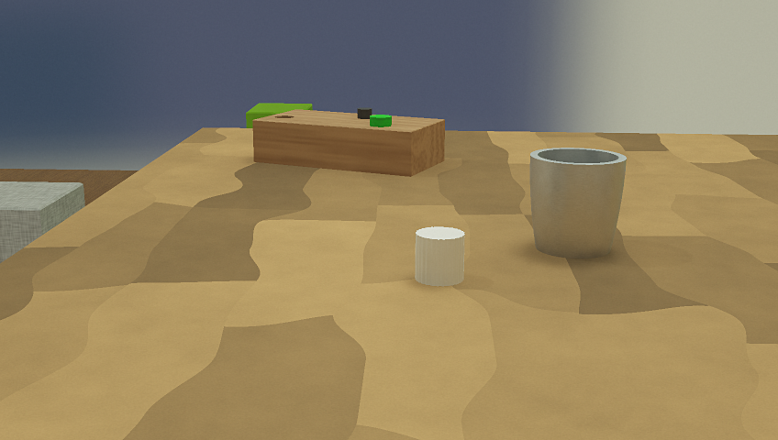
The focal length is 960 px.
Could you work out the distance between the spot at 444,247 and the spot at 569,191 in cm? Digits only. 7.8
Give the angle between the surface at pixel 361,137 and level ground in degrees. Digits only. 90
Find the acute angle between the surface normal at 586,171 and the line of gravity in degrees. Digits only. 89
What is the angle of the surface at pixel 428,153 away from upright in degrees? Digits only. 0
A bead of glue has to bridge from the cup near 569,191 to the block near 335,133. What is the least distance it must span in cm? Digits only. 17.6
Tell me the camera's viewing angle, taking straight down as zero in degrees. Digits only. 76
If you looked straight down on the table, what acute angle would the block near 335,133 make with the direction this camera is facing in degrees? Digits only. 66
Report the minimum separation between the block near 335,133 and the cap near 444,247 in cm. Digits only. 22.6
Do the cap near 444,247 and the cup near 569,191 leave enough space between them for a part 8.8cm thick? no
